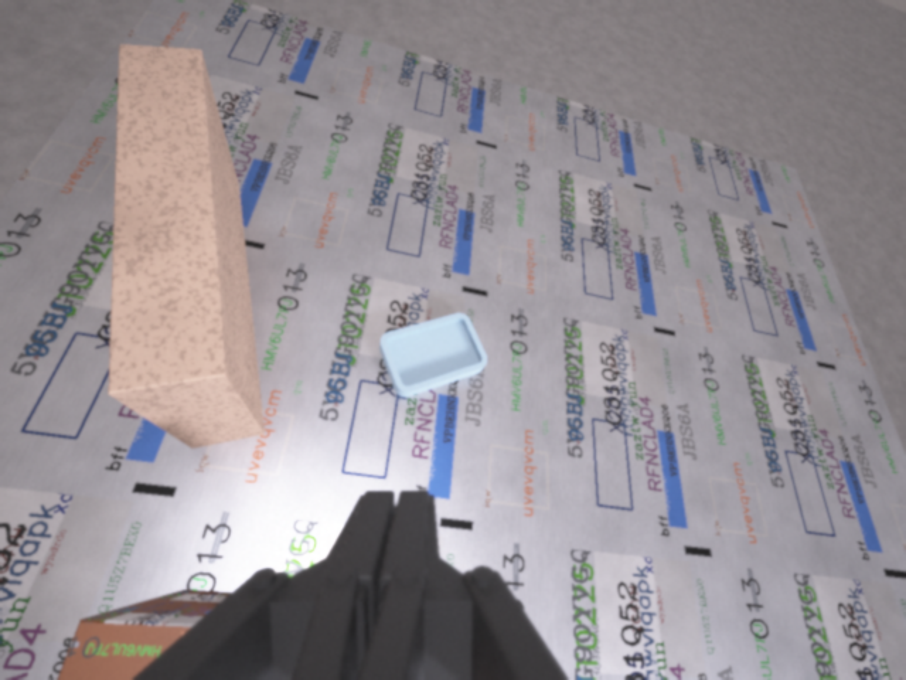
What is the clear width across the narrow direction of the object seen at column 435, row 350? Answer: 4.5 cm
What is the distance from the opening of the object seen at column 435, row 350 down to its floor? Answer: 0.8 cm
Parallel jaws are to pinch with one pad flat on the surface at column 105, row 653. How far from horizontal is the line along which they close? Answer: 90°
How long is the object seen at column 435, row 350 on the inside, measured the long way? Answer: 7.3 cm
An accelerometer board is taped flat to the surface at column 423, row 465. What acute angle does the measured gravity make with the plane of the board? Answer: 90°
